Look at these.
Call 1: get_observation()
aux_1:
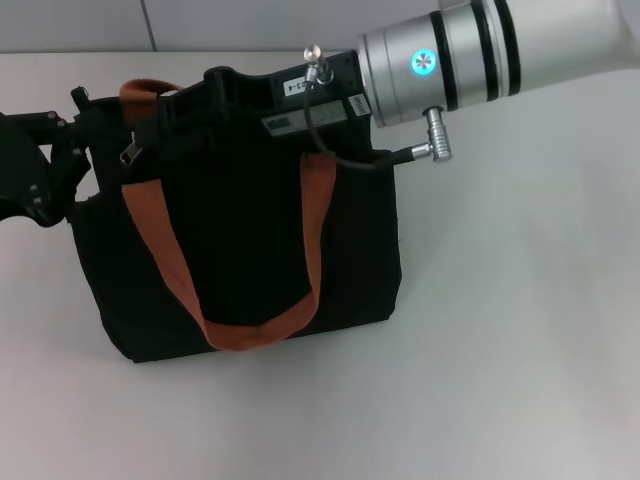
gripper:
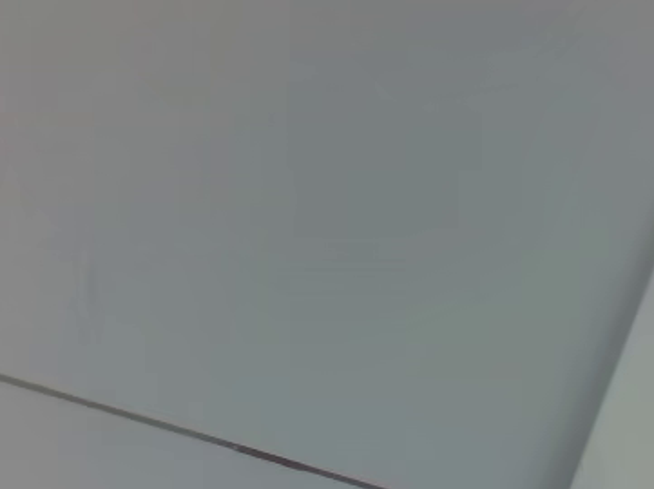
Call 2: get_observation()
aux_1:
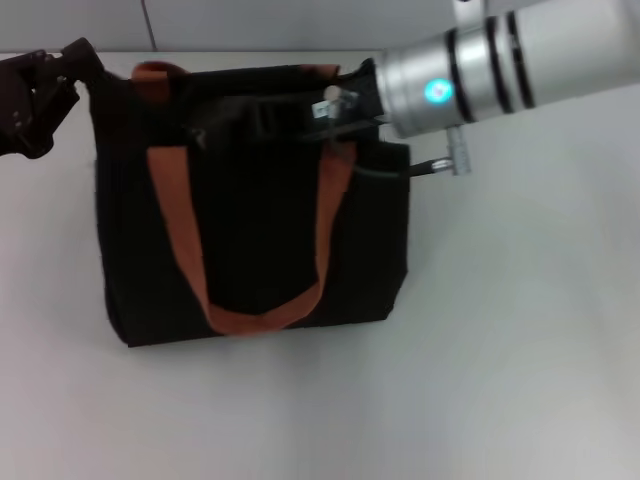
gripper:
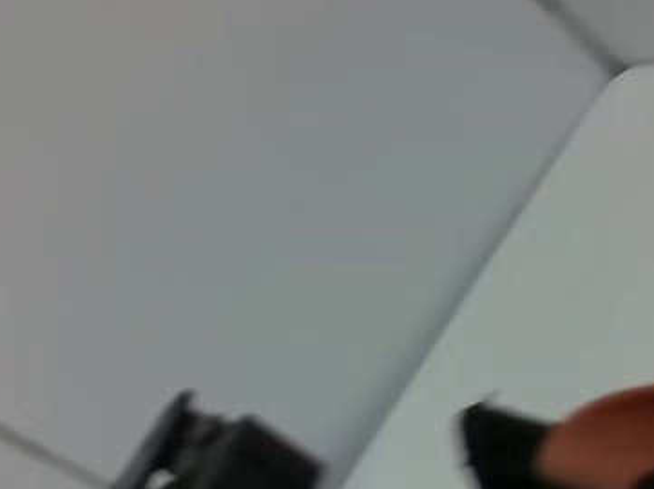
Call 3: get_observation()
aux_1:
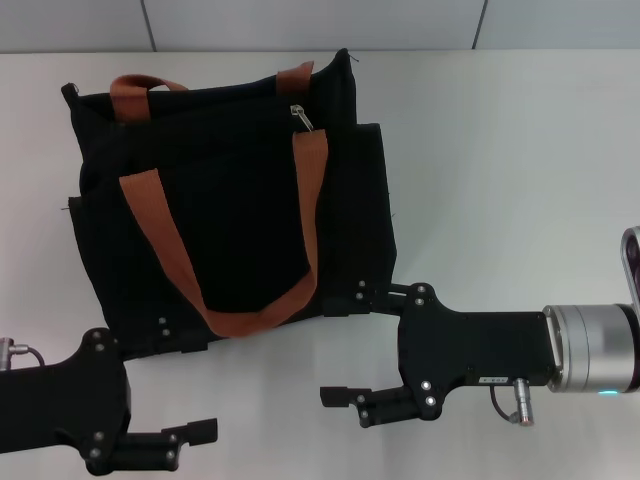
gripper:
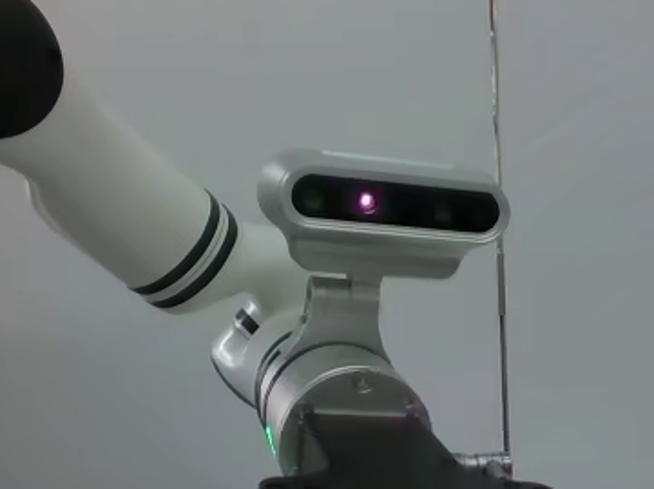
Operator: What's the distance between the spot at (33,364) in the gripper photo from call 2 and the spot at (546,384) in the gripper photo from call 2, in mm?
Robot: 323
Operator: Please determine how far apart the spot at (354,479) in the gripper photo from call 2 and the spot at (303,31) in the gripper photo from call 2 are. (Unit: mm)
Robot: 298
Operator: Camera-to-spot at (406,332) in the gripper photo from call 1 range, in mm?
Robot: 742
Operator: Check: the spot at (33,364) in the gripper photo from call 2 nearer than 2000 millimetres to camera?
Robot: yes
